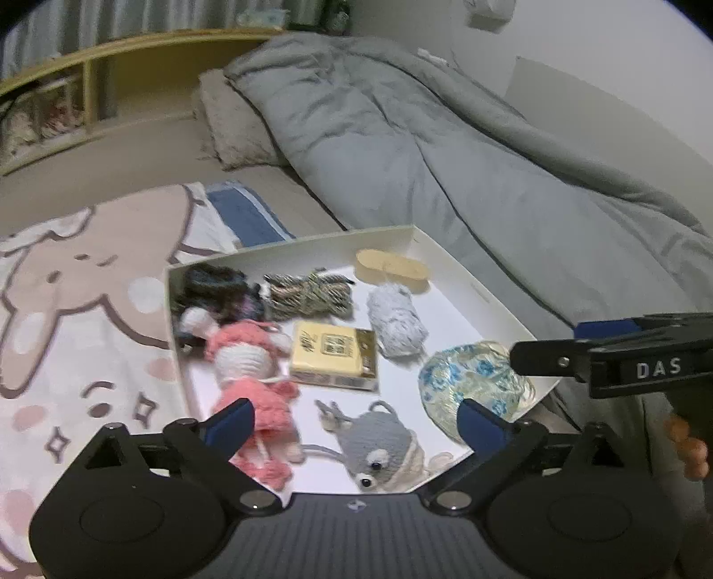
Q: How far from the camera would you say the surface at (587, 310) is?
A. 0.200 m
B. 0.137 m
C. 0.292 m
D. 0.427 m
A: C
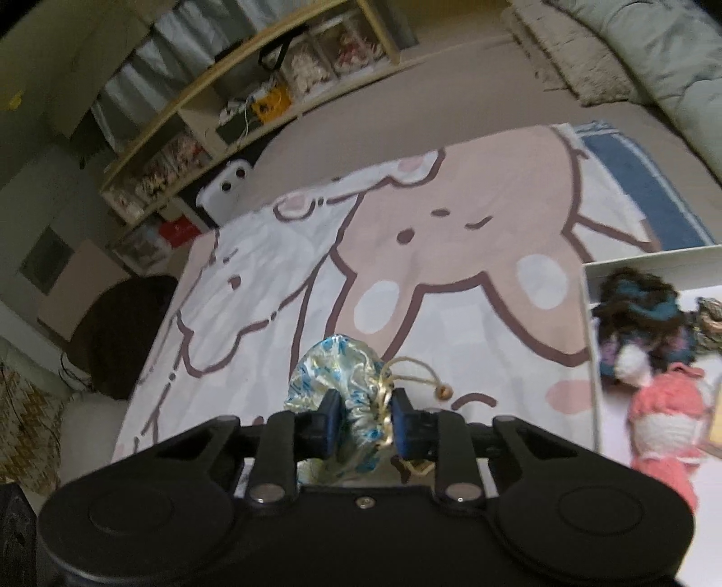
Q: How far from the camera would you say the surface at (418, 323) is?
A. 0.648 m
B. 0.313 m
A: B
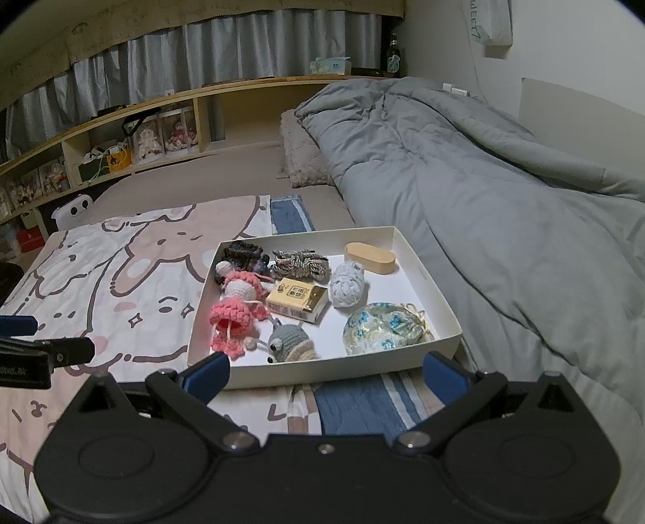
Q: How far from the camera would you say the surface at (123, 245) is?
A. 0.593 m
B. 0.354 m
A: A
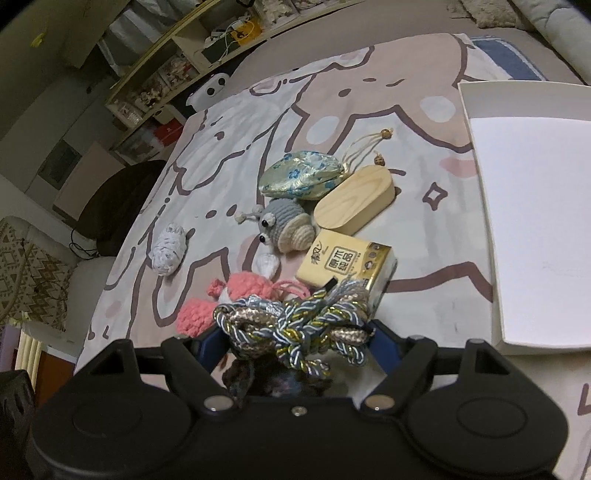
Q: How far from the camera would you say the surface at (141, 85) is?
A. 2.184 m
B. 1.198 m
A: B
